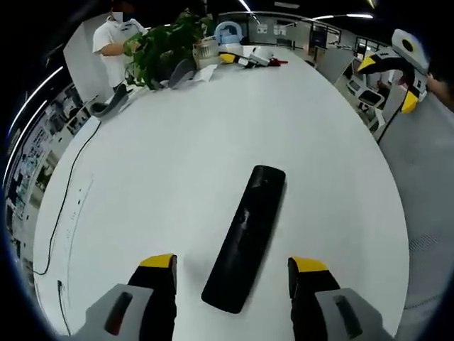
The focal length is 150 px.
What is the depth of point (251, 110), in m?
0.249
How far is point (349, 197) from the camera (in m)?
0.147
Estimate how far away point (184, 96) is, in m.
0.317
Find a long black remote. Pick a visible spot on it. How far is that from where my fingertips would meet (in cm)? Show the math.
Where the fingertips would meet: pixel (232, 241), depth ≈ 12.4 cm
Long black remote: pixel (234, 273), depth ≈ 10.8 cm
Ahead = object depth - fingertip depth = 10.8 - 12.4 = -1.6 cm
Right of the fingertips ≈ 0.2 cm
Down from the fingertips ≈ 2.3 cm
Distance = √(ahead² + right² + down²) = √((-1.6)² + 0.2² + 2.3²) = 2.8 cm
